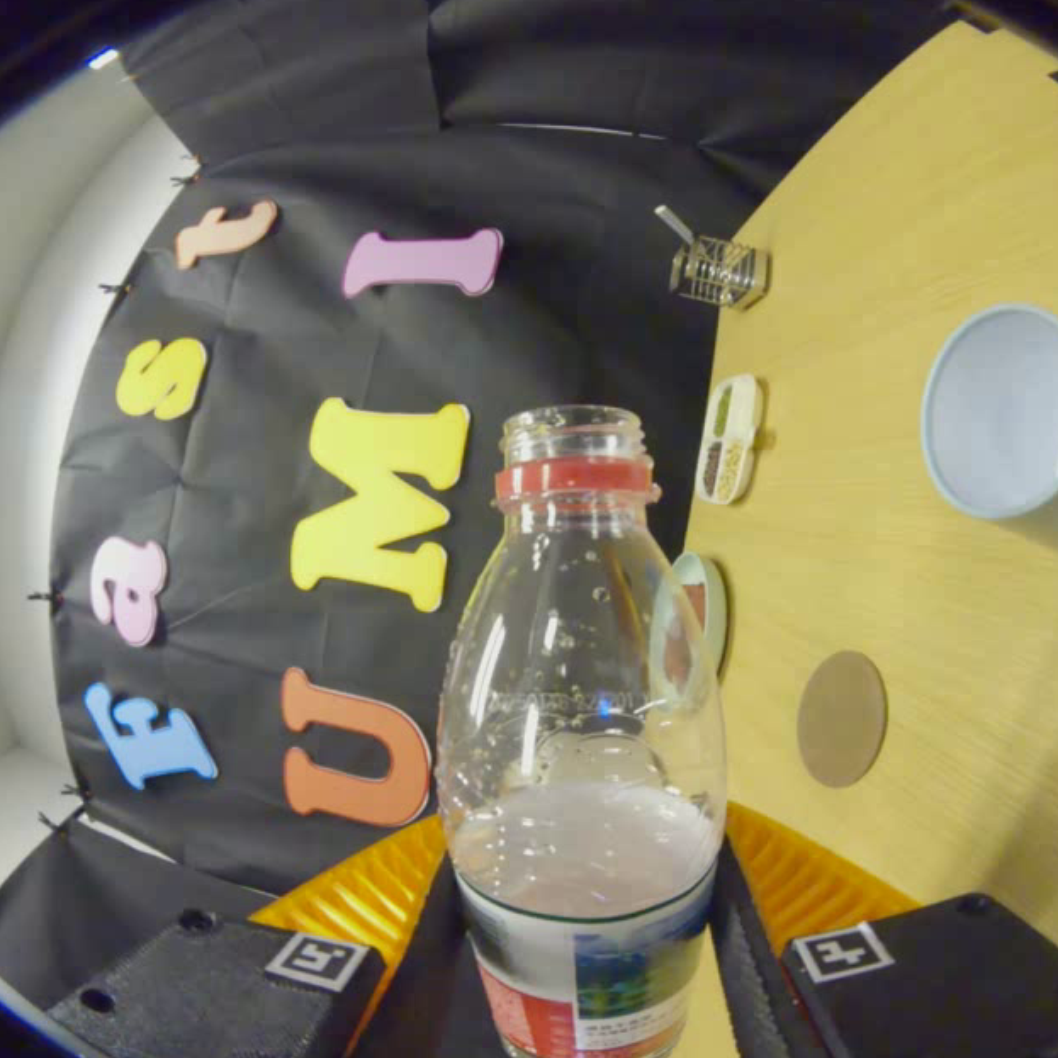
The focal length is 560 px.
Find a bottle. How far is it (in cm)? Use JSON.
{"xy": [583, 705], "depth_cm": 9.1}
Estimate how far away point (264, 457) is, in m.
0.820
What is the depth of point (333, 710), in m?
0.871
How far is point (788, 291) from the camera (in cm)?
46.9
